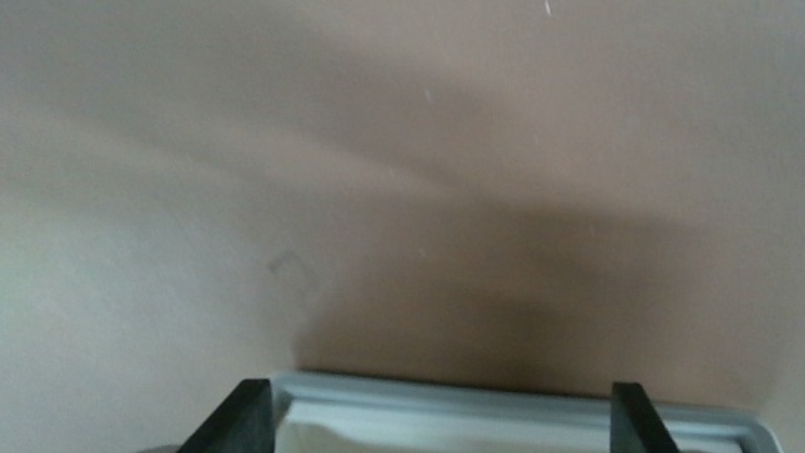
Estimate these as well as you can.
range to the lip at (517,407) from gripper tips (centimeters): 17
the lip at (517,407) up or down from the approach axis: down
